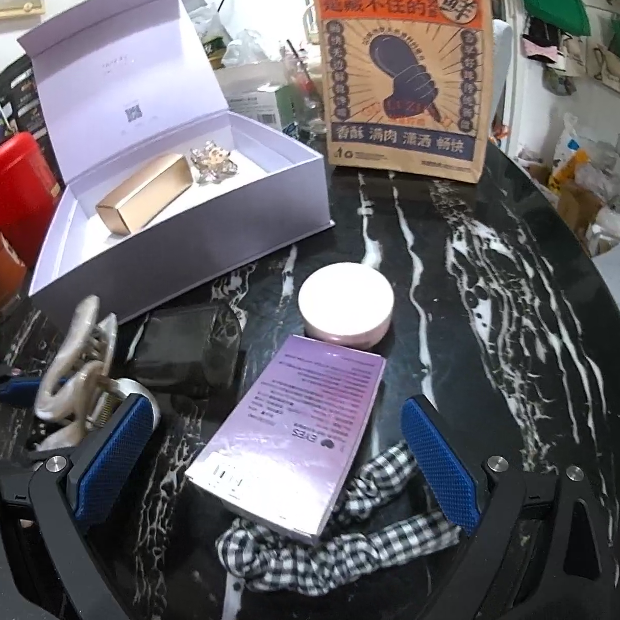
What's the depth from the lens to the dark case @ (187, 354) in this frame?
The dark case @ (187, 354) lies at roughly 136 millimeters from the camera.
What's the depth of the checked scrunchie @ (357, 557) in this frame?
The checked scrunchie @ (357, 557) lies at roughly 82 millimeters from the camera.
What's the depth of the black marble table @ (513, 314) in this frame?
The black marble table @ (513, 314) lies at roughly 152 millimeters from the camera.
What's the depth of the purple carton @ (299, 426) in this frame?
The purple carton @ (299, 426) lies at roughly 112 millimeters from the camera.
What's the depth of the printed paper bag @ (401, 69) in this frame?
The printed paper bag @ (401, 69) lies at roughly 193 millimeters from the camera.
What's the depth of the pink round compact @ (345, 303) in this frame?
The pink round compact @ (345, 303) lies at roughly 157 millimeters from the camera.
